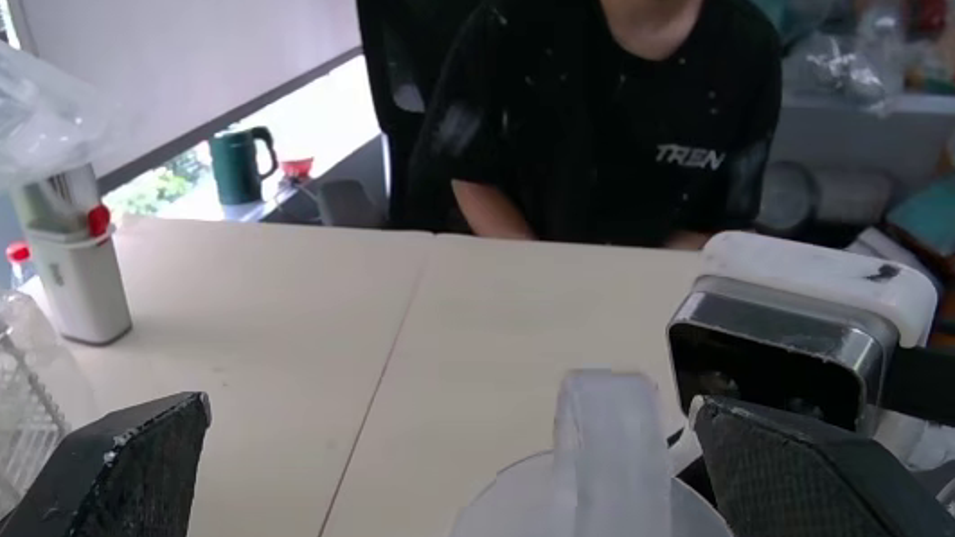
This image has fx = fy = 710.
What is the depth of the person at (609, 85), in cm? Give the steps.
Actual span ≈ 43.7 cm
Endpoints: (439, 76), (782, 95)
Span in the image = √((782 − 439)² + (95 − 76)²) = 344 px
Distance from the camera = focal length × actual span ÷ span in the image = 710 × 43.7 ÷ 344 = 90.2 cm
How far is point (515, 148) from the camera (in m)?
0.931
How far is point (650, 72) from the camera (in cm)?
86.3
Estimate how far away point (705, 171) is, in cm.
90.5
